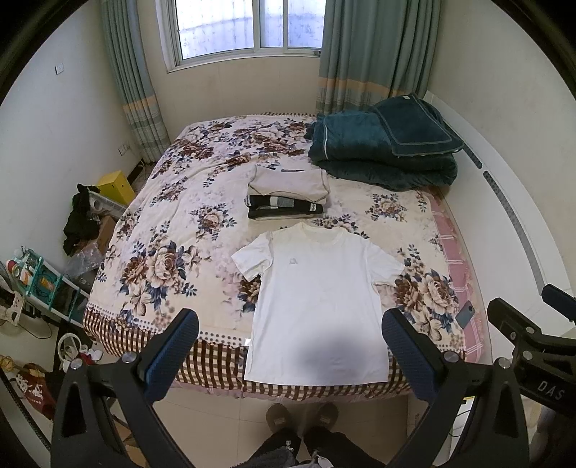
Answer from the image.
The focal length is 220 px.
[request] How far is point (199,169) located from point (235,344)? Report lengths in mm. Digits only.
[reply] 973
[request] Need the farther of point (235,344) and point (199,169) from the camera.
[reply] point (199,169)
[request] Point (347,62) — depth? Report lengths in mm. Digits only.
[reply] 1195
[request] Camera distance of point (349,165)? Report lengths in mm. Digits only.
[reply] 1048
